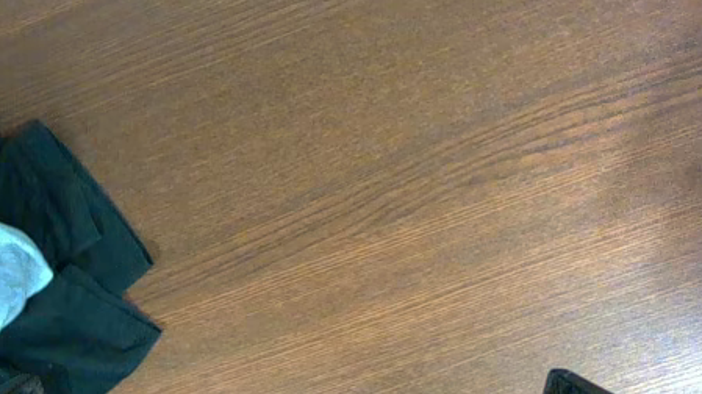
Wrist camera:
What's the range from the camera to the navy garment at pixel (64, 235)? 37.0 centimeters
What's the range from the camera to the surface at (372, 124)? 38.8 centimeters
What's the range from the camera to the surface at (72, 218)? 37.3 centimeters
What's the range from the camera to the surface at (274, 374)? 35.7 centimeters
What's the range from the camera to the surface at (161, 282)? 37.3 centimeters
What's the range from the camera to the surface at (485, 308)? 36.0 centimeters
